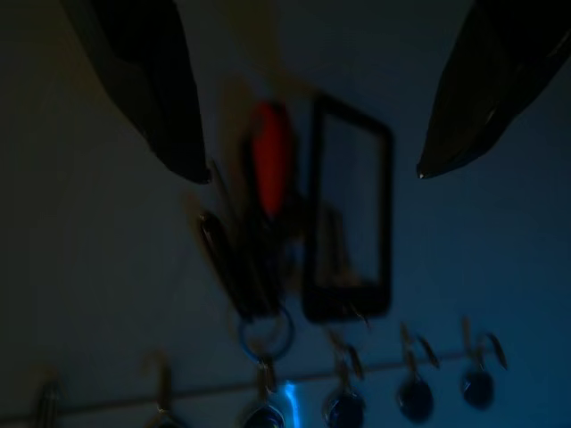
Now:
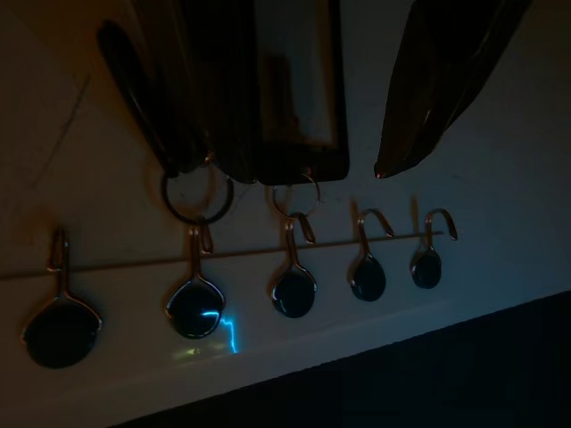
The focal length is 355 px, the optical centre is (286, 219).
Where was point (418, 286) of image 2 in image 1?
[471, 406]
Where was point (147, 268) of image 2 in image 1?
[226, 395]
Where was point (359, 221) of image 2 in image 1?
[408, 345]
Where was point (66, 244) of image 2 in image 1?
[170, 377]
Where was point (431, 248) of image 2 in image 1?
[482, 369]
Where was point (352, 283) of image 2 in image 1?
[401, 404]
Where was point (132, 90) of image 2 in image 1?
[222, 265]
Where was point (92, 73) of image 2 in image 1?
[194, 248]
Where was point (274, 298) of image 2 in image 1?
[328, 419]
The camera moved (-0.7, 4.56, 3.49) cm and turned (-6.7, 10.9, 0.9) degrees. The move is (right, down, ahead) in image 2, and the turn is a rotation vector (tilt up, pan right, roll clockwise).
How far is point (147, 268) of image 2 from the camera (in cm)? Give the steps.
Same point in image 1: (226, 395)
Lens distortion: small
Corrected for the turn = (226, 395) rotated by (6.7, -10.9, -0.9) degrees = (161, 355)
Parallax in y = 355 - 268 = 87 px
Pixels from centre = 355 - 219 = 136 px
Depth = (focal length * move down - pixels from centre * move ahead) / parallax = (355 * 4.56 - 136 * 3.49) / 87 = (1618.8 - 474.64) / 87 = 1144.16 / 87 = 13.2 cm
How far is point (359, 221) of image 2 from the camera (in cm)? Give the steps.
Same point in image 1: (408, 345)
Lens distortion: small
Corrected for the turn = (408, 345) rotated by (6.7, -10.9, -0.9) degrees = (335, 294)
Parallax in y = 294 - 221 = 73 px
Pixels from centre = 294 - 219 = 75 px
Depth = (focal length * move down - pixels from centre * move ahead) / parallax = (355 * 4.56 - 75 * 3.49) / 73 = (1618.8 - 261.75) / 73 = 1357.05 / 73 = 18.6 cm
